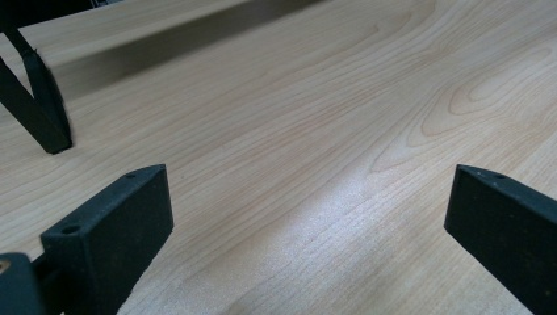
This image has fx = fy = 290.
point <42, 92> z distance from camera: 22 cm
point <277, 85> distance from lens: 22 cm
point <180, 247> depth estimate: 13 cm
point <263, 293> observed depth: 11 cm
dist point <189, 148> to point <180, 247>: 7 cm
point <334, 250> range from camera: 12 cm
far object point <292, 55> vs point <189, 148>: point <292, 55>
